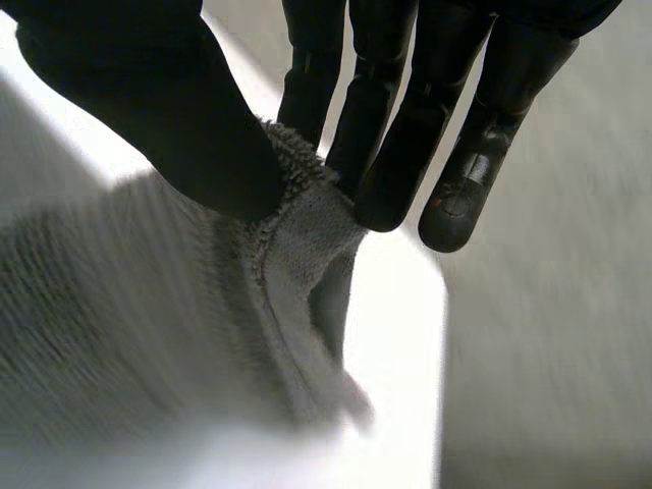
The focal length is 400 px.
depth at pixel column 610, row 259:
60 cm
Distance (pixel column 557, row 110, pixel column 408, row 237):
27 cm
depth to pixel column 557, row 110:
55 cm
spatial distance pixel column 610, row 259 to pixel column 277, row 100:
56 cm
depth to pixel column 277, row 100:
63 cm
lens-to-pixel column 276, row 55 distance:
63 cm
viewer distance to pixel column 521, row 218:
62 cm
